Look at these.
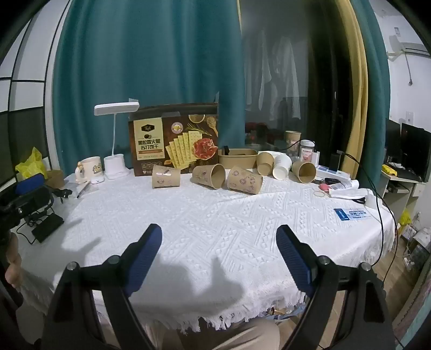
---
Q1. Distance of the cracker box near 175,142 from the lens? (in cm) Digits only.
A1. 56.6

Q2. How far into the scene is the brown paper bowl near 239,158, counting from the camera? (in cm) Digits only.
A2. 63.4

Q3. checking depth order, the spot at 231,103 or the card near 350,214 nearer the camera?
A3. card near 350,214

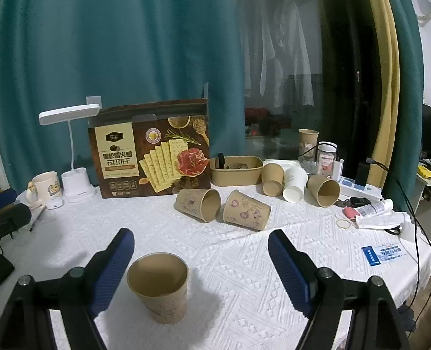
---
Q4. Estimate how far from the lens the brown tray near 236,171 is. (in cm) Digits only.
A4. 58.5

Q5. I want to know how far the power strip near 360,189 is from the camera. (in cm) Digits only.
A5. 47.6

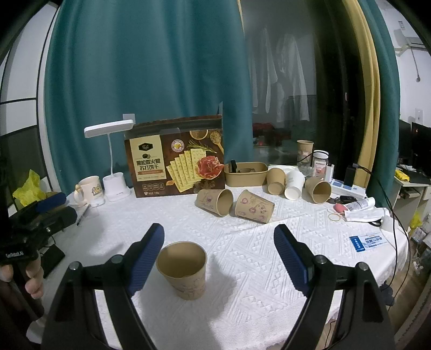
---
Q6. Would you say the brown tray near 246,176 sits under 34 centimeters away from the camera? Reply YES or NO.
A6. NO

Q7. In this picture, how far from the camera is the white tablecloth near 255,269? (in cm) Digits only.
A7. 27.1

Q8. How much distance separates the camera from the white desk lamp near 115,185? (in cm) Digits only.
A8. 55.3

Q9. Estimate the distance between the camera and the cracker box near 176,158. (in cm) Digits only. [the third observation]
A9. 51.6

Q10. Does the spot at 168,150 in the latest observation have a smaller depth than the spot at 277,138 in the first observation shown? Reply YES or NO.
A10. YES

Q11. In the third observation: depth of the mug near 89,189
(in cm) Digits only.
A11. 48.8

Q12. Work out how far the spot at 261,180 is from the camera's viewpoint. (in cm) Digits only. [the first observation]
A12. 43.9

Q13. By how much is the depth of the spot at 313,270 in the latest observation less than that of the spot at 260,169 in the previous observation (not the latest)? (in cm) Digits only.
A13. 52.5

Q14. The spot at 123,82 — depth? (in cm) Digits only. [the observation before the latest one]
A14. 52.2

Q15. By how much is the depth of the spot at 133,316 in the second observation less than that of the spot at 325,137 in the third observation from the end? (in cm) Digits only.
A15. 78.4

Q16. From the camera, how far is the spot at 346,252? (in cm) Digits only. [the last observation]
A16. 25.6

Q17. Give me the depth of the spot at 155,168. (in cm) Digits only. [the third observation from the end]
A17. 47.0

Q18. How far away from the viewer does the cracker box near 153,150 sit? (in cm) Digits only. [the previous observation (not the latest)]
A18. 50.7

